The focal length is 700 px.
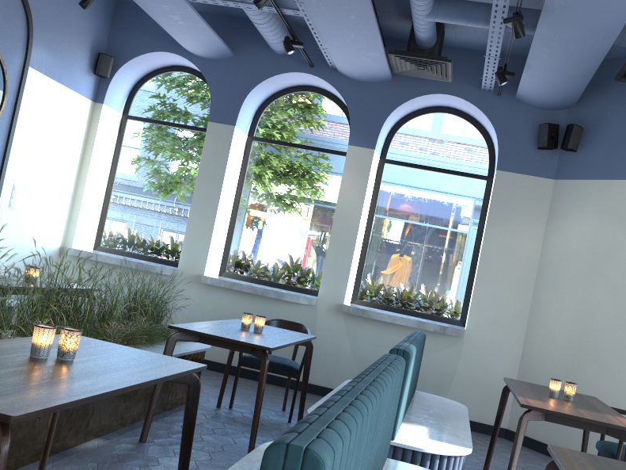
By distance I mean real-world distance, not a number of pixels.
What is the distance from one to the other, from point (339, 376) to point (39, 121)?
13.3 ft

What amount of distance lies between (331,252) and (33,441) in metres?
4.29

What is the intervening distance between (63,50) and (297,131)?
8.68 feet

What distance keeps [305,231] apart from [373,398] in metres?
6.04

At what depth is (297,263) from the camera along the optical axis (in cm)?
809

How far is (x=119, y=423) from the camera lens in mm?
4633

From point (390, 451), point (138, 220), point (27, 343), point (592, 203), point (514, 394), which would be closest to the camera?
point (27, 343)

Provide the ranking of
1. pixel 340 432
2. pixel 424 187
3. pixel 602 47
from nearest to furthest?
pixel 340 432 < pixel 602 47 < pixel 424 187

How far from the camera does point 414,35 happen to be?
678 cm

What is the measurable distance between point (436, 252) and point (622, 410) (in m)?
3.01

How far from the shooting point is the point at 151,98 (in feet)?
28.3

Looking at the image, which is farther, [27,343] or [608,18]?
[608,18]

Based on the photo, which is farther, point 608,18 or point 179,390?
point 179,390

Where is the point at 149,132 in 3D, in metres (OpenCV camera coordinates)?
(-1.98, -1.23, 8.60)

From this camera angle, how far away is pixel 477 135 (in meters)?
7.81

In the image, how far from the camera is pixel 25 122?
709 cm

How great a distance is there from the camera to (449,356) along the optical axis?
717 centimetres

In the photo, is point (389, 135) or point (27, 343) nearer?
point (27, 343)

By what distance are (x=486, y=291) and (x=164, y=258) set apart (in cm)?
378

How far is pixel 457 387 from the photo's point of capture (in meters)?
7.12

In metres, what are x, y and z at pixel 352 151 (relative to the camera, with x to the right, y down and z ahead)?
(0.43, -0.89, 7.57)

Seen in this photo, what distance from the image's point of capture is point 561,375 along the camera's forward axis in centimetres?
660

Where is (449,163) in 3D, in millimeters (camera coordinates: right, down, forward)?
(1538, -799, 7842)
